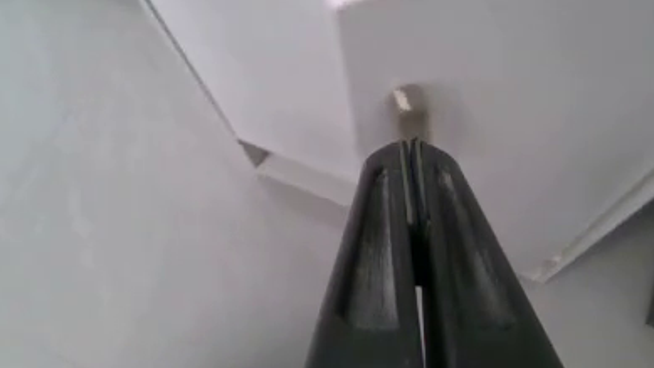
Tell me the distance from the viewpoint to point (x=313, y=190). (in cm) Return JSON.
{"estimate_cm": 105.5}

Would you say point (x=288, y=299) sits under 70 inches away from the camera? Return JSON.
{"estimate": true}

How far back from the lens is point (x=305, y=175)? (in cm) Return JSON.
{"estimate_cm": 106.1}

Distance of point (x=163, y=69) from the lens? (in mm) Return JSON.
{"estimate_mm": 1214}

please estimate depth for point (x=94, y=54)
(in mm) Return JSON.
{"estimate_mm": 1252}

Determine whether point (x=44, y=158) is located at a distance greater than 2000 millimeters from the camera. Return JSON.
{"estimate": false}

